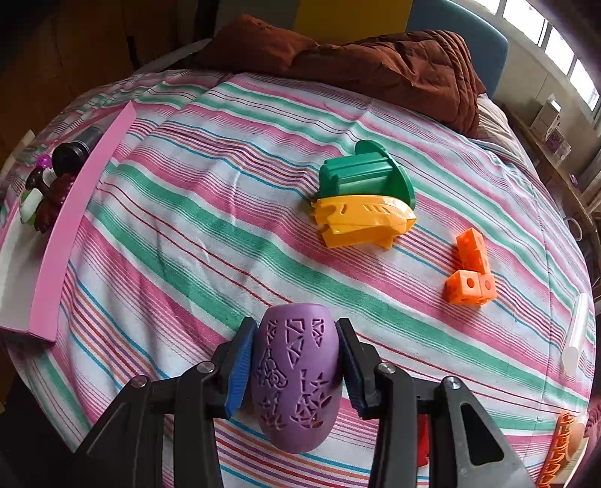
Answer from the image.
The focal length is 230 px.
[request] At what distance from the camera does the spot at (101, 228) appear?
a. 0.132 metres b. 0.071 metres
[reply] a
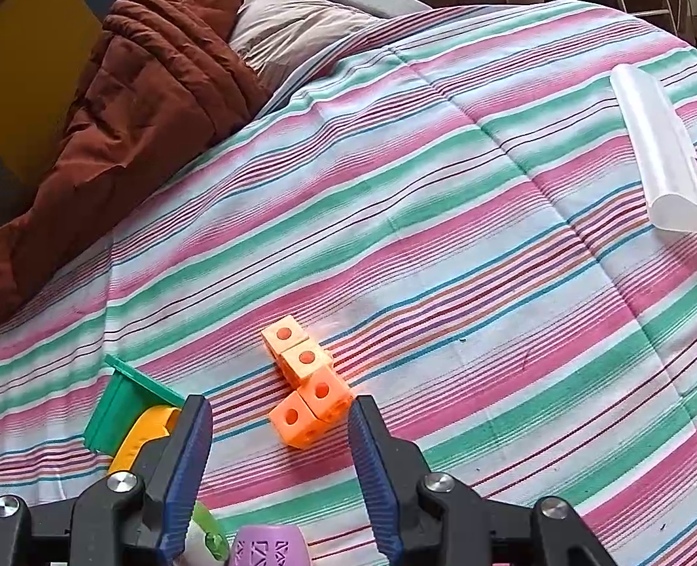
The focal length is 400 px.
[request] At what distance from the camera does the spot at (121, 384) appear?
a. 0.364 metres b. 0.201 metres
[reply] b
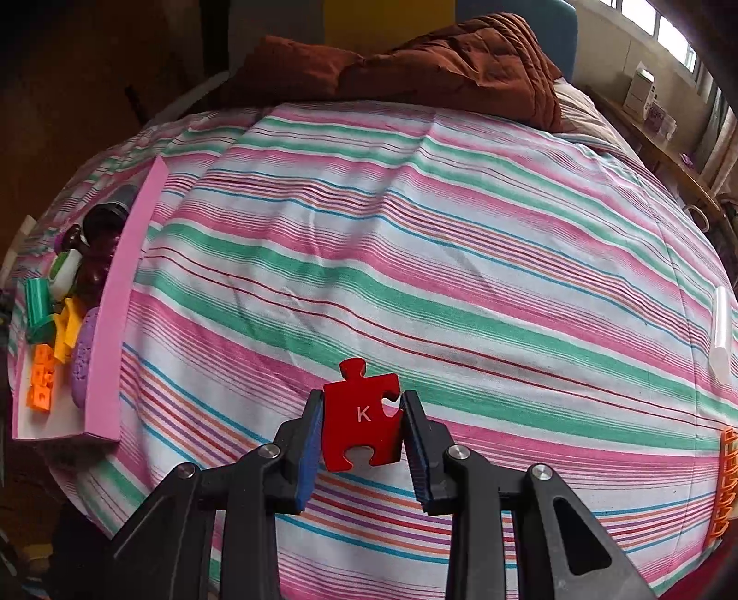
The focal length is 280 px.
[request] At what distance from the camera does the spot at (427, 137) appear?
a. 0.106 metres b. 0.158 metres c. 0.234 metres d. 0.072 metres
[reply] c
